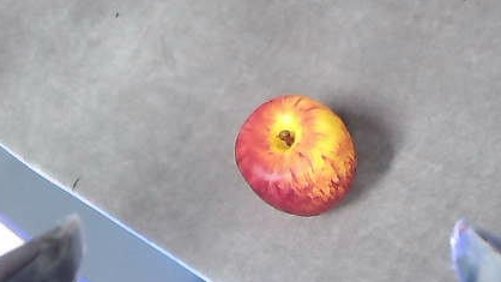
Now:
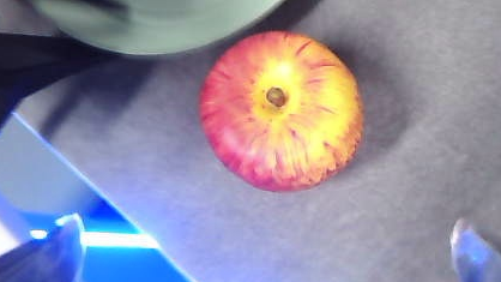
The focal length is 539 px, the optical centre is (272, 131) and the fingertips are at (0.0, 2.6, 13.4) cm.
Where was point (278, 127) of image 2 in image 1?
[290, 154]
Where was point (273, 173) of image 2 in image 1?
[292, 185]
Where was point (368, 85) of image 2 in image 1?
[359, 132]
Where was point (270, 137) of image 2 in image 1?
[285, 161]
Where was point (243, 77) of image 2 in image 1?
[261, 128]
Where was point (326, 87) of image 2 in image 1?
[318, 120]
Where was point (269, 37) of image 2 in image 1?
[275, 100]
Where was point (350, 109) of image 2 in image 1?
[338, 133]
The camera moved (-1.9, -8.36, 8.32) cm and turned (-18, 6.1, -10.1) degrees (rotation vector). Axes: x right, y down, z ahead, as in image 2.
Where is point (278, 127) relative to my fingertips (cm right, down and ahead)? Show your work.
Same point in image 1: (290, 154)
Lens distortion: small
With the camera's turn undone = (290, 154) rotated by (18, -6.1, 10.1) degrees = (243, -21)
Parallax in y = -21 - 127 = -148 px
Pixels from centre = -21 - 131 = -152 px
Depth = (focal length · move down - pixels from centre · move ahead) / parallax = (539 · (-8.36) - (-152) · 8.32) / (-148) = (-4506.04 - (-1264.64)) / (-148) = -3241.4 / (-148) = 21.9 cm
Right of the camera = (x - centre x) · depth / focal length = (278 - 272) · 21.9 / 539 = 0.2 cm
Down from the camera = (y - centre y) · depth / focal length = (127 - 131) · 21.9 / 539 = -0.2 cm
Offset = (right, down, depth) - fingertips = (0.2, -0.2, 21.9) - (0.0, 2.6, 13.4) = (0.2, -2.8, 8.5) cm
Is that point where the fingertips would close? no
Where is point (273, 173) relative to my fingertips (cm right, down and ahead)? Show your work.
Same point in image 1: (292, 185)
Lens distortion: small
With the camera's turn undone = (292, 185) rotated by (18, -6.1, 10.1) degrees = (239, 12)
Parallax in y = 12 - 173 = -161 px
Pixels from centre = 12 - 131 = -119 px
Depth = (focal length · move down - pixels from centre · move ahead) / parallax = (539 · (-8.36) - (-119) · 8.32) / (-161) = (-4506.04 - (-990.08)) / (-161) = -3515.96 / (-161) = 21.8 cm
Right of the camera = (x - centre x) · depth / focal length = (273 - 272) · 21.8 / 539 = 0.0 cm
Down from the camera = (y - centre y) · depth / focal length = (173 - 131) · 21.8 / 539 = 1.7 cm
Offset = (right, down, depth) - fingertips = (0.0, 1.7, 21.8) - (0.0, 2.6, 13.4) = (0.0, -0.9, 8.4) cm
Is that point where the fingertips would close? no
